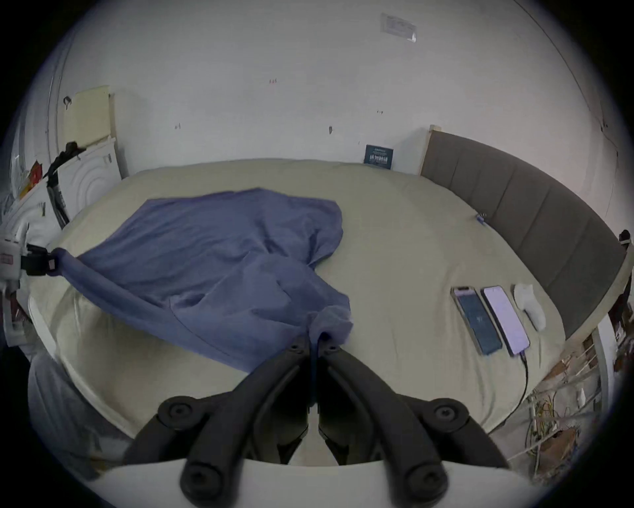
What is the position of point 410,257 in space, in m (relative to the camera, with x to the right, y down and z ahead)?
(0.189, 0.006, 0.351)

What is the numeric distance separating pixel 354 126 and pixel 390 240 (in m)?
0.87

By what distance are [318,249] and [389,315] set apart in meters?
0.15

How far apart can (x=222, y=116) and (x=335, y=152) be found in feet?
2.38

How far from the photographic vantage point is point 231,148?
95.4cm

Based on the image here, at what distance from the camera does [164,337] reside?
0.531 feet

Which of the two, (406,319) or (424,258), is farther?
(424,258)

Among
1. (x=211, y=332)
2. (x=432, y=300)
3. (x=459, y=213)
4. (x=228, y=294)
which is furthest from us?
(x=459, y=213)

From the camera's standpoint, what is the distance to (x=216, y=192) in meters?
0.48

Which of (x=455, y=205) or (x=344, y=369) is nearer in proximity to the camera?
(x=344, y=369)

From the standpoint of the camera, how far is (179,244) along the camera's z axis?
10.85 inches

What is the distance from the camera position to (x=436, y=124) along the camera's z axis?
839 mm

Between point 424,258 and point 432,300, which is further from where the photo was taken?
point 424,258

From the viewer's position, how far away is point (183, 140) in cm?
86.8

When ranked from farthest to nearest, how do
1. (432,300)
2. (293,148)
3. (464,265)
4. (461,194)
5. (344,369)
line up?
(293,148) > (461,194) > (464,265) > (432,300) > (344,369)

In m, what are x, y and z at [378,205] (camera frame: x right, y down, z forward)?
(0.181, -0.142, 0.519)

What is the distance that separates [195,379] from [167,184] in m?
0.85

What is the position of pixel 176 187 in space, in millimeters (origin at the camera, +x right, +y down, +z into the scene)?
(-555, -264, 575)

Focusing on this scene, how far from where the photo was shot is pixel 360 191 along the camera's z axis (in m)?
0.60

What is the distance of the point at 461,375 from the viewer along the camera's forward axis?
173 millimetres

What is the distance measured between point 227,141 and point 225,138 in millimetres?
24

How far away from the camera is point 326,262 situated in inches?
12.56

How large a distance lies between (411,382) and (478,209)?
27.41 inches
